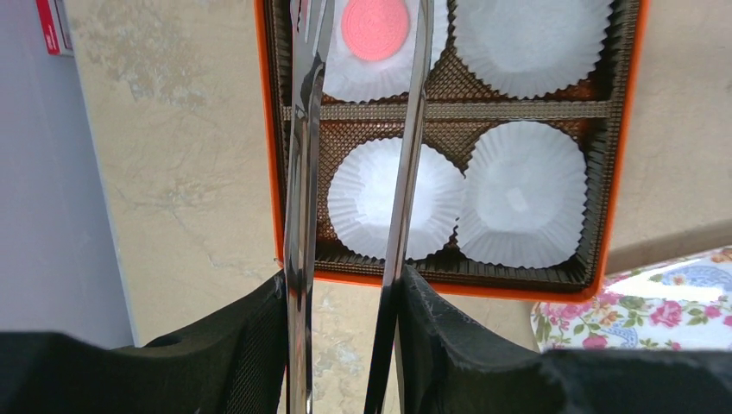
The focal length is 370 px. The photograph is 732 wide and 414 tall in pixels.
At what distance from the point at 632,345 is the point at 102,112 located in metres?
0.464

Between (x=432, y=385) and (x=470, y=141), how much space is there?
194mm

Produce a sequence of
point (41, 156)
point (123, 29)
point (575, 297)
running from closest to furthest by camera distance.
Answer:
point (575, 297), point (123, 29), point (41, 156)

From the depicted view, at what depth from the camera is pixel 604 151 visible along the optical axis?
19.5cm

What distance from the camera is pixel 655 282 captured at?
0.246 m

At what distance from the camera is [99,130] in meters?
0.329

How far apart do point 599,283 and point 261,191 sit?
9.62 inches

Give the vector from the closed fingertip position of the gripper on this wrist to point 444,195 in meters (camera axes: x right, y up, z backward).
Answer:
(0.057, 0.035, -0.102)

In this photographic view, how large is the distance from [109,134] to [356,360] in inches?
11.76

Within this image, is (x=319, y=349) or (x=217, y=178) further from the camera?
(x=319, y=349)

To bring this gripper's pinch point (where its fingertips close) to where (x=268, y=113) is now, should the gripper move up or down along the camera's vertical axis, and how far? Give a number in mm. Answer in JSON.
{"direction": "up", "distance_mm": 84}

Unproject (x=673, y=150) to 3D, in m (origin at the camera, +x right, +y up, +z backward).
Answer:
(0.187, 0.037, -0.227)

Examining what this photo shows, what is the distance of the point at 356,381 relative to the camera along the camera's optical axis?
333 mm

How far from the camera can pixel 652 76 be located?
8.64 inches

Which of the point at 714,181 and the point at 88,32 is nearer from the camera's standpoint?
the point at 714,181

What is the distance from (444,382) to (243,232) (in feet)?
0.934

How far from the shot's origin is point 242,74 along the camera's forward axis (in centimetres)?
28.2

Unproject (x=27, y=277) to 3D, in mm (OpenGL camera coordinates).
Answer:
(-310, -60, -330)

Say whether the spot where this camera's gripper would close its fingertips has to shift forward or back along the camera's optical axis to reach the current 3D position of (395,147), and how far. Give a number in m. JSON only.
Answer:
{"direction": "forward", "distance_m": 0.105}

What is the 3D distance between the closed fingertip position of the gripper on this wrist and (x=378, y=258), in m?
0.108

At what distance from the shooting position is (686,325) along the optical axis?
0.814 ft

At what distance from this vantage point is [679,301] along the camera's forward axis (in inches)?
9.67

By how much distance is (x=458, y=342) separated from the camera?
7.4cm

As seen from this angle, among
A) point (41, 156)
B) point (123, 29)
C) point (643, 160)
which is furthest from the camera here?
point (41, 156)

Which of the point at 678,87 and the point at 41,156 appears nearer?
the point at 678,87

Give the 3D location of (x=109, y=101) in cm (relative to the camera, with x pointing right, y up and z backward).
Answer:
(-22.8, 9.5, -31.8)

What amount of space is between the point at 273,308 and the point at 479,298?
218mm
